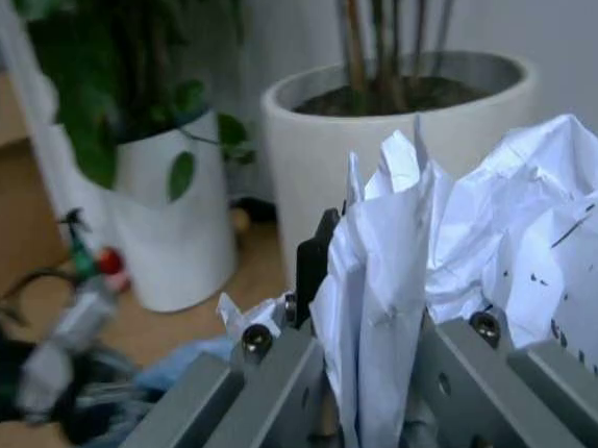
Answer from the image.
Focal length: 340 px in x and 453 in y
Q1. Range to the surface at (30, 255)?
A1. The surface at (30, 255) sits about 1.24 meters away.

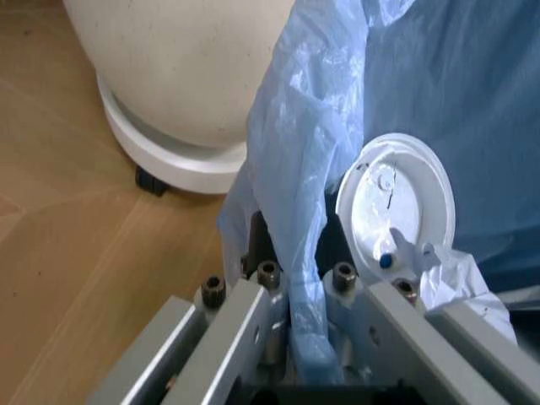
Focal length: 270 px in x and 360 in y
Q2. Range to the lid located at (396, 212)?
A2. The lid located at (396, 212) sits about 0.20 meters away.

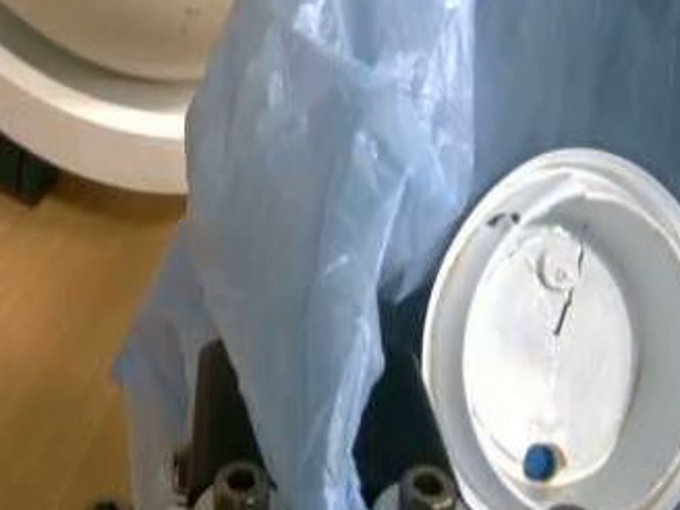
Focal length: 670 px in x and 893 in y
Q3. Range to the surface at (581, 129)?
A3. The surface at (581, 129) sits about 0.21 meters away.

